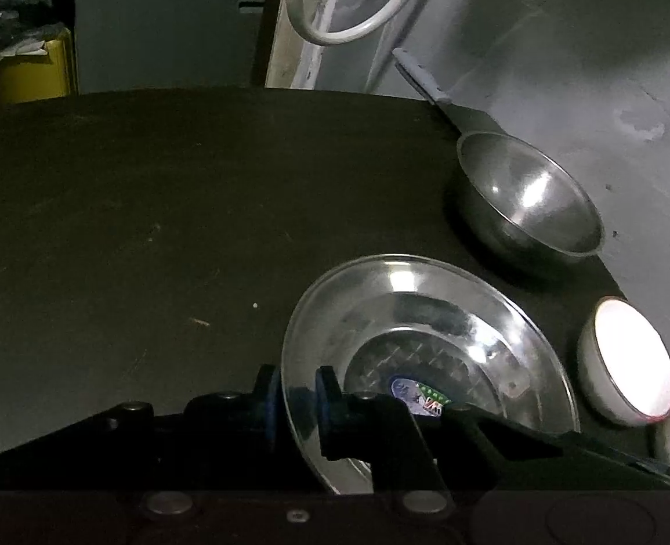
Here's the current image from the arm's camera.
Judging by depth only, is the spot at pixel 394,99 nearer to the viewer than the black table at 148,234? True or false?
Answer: false
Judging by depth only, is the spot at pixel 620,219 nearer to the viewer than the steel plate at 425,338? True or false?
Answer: false
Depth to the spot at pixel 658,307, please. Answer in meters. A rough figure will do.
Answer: 0.28 m from the camera.
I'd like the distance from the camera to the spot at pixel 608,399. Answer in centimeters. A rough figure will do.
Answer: 20 cm from the camera.
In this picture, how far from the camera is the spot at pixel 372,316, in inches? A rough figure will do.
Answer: 8 in or so.
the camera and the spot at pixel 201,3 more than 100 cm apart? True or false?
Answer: false
